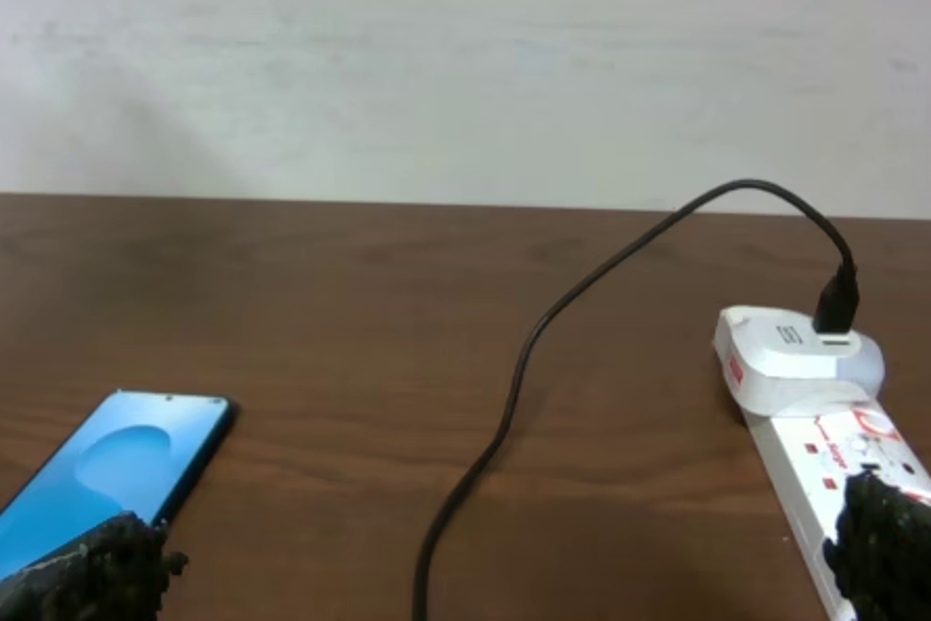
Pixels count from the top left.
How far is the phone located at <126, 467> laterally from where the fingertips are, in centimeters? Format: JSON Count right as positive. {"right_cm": -17}
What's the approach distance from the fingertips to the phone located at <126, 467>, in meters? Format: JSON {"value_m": 0.19}
